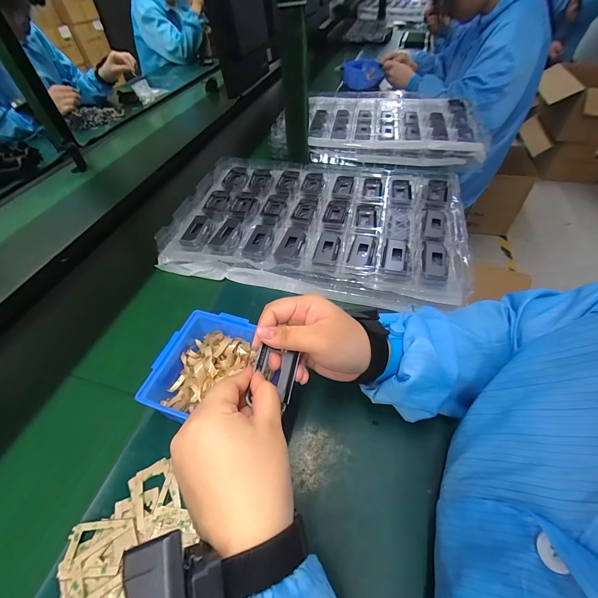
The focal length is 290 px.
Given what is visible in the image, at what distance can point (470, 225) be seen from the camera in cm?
150.0

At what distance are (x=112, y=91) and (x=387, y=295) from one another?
133.0cm

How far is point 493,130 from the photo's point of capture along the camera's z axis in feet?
2.762

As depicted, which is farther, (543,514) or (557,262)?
(557,262)

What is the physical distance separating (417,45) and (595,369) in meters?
1.635

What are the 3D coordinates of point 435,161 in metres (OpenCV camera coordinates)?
(0.313, -0.314, 0.672)

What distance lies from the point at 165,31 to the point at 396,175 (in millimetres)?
1688

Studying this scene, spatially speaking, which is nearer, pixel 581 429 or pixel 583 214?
pixel 581 429

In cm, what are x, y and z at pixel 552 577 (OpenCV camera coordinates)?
(14.5, 15.9, 16.8)

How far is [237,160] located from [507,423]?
67.5 centimetres

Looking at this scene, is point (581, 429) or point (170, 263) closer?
point (581, 429)

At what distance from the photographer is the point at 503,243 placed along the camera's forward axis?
60.18 inches

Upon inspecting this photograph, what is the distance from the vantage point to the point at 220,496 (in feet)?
0.575

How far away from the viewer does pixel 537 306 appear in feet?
1.061

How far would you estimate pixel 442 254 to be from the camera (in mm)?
454

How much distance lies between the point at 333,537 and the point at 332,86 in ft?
4.757

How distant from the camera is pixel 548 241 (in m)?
1.518

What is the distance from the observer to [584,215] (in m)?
1.536

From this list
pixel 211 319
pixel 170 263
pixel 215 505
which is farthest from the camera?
pixel 170 263

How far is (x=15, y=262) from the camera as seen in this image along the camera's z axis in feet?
1.943

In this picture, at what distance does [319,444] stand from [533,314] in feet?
0.896

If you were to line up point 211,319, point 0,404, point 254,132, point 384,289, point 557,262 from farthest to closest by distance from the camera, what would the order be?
point 557,262 → point 254,132 → point 0,404 → point 384,289 → point 211,319

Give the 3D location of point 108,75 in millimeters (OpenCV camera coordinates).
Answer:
(-695, -817, 1071)
